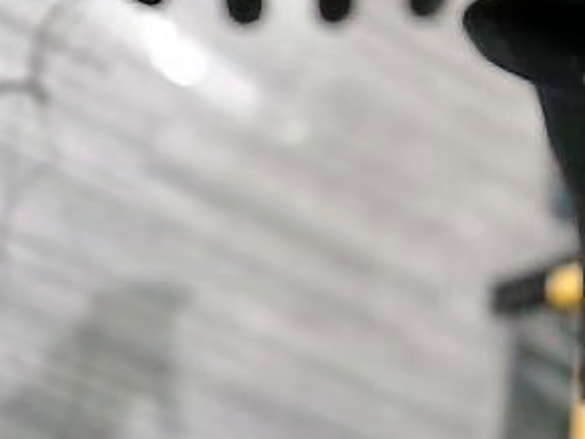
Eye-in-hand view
Q1. camera to the spot at pixel [447, 53] distance pls
A: 939 millimeters
B: 534 millimeters
A1. A

Q2. camera to the spot at pixel [539, 333] distance pls
A: 834 millimeters
B: 504 millimeters
A2. A

Q3. camera to the spot at pixel [451, 119] distance pls
A: 1902 millimeters
B: 893 millimeters
C: 420 millimeters
A3. B

Q4. camera to the spot at pixel [372, 435] distance pls
A: 319 millimeters
B: 684 millimeters
A4. B

Q5. camera to the spot at pixel [57, 363] distance pls
A: 264 millimeters
B: 562 millimeters
C: 1197 millimeters
A5. B

Q6. camera to the spot at pixel [173, 59] distance pls
A: 1358 millimeters
B: 369 millimeters
C: 708 millimeters
D: 192 millimeters
A6. C

Q7. What's the distance to the spot at pixel [157, 288] from the camera position?
A: 624 millimeters
B: 361 millimeters
C: 121 millimeters
D: 209 millimeters
A7. A

